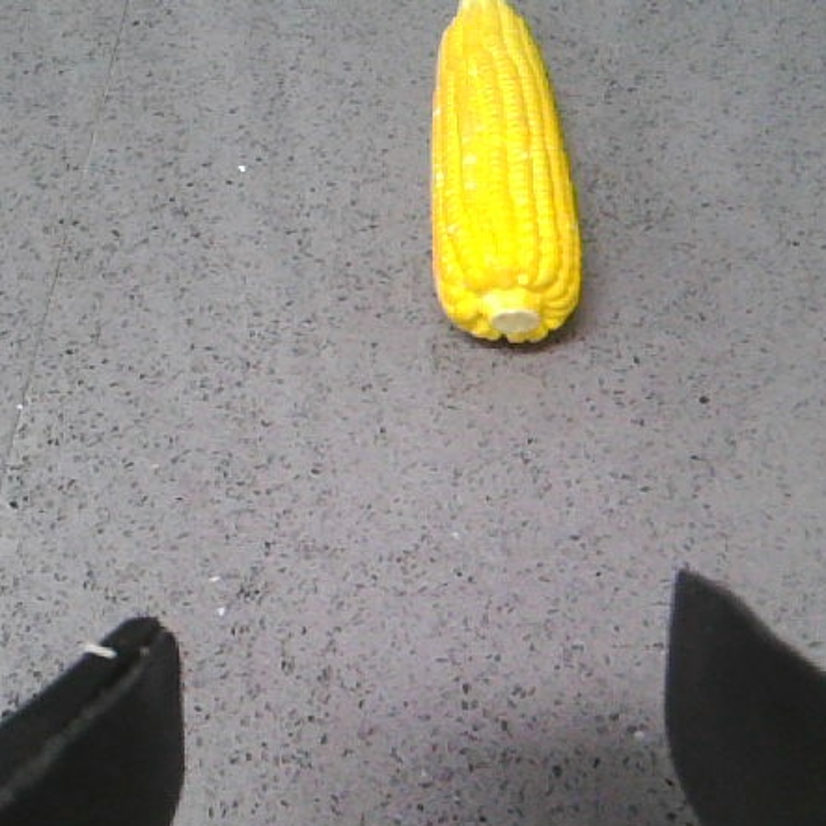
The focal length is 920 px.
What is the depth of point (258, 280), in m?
0.350
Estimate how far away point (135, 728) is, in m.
0.099
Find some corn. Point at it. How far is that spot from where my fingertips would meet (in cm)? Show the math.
Where the fingertips would meet: pixel (435, 677), depth: about 11.7 cm
Corn: pixel (502, 194), depth: about 31.2 cm
Forward = object depth - fingertip depth = 31.2 - 11.7 = 19.5 cm
Right of the fingertips: about 2.8 cm
Down from the fingertips: about -11.0 cm
Total distance = sqrt(forward^2 + right^2 + down^2) = sqrt(19.5^2 + 2.8^2 + (-11.0)^2) = 22.6 cm
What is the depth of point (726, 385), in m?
0.328
